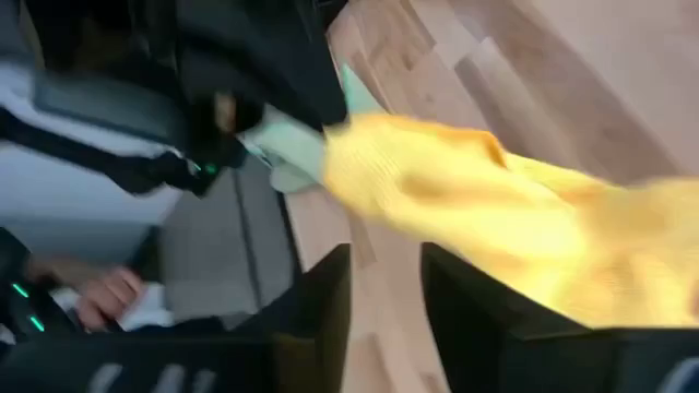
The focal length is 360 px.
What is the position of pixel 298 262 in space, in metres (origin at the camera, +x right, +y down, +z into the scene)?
(-0.081, 0.094, 0.519)

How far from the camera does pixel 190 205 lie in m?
3.13

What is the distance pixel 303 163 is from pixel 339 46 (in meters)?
0.19

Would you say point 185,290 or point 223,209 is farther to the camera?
point 185,290

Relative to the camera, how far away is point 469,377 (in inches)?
2.84

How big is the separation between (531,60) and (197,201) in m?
3.12

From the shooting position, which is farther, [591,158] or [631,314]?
[591,158]

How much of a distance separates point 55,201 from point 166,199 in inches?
33.22

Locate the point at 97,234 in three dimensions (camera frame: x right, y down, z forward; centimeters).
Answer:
(-252.6, 35.1, 344.9)

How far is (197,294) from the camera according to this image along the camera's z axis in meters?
2.80

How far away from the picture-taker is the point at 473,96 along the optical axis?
348 mm

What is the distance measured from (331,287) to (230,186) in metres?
2.69

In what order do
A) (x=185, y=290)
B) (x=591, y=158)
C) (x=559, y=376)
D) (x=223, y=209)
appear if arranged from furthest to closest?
(x=185, y=290), (x=223, y=209), (x=591, y=158), (x=559, y=376)

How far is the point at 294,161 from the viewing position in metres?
0.47

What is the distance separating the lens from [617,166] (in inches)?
10.07

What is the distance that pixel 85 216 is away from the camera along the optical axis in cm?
322.7

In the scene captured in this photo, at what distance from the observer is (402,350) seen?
370 millimetres

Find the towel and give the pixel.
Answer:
[492,207]
